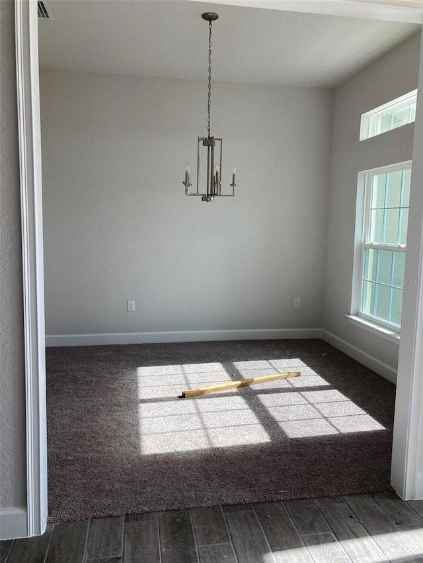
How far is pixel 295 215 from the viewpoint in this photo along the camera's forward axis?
17.7 feet

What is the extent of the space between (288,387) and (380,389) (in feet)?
2.49

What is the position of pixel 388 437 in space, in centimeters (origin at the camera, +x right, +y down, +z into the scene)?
(116, 102, 308)

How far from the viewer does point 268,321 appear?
18.0 ft

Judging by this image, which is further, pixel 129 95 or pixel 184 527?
pixel 129 95

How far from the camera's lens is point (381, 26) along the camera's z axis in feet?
11.5

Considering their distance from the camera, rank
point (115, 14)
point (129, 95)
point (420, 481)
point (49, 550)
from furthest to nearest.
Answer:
point (129, 95), point (115, 14), point (420, 481), point (49, 550)

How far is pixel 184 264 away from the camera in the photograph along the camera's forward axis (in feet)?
17.1

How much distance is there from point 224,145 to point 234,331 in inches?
81.9

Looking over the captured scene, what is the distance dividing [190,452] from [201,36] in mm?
3137

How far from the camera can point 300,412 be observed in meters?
3.47

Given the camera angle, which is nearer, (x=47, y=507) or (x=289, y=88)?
(x=47, y=507)

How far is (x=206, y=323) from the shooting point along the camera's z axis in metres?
5.35

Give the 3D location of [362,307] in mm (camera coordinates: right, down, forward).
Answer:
(1528, 261, 4766)

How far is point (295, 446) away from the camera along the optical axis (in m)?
2.95

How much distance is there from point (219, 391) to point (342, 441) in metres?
1.15

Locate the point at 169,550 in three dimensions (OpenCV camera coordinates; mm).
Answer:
(-179, 1148, 2006)

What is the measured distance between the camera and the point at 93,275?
5.05 m

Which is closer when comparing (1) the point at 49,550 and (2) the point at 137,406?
(1) the point at 49,550

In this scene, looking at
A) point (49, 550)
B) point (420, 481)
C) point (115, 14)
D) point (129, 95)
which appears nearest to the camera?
point (49, 550)

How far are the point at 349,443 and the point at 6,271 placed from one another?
229 cm

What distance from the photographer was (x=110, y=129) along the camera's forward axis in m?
4.92

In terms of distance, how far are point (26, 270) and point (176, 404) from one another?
77.5 inches
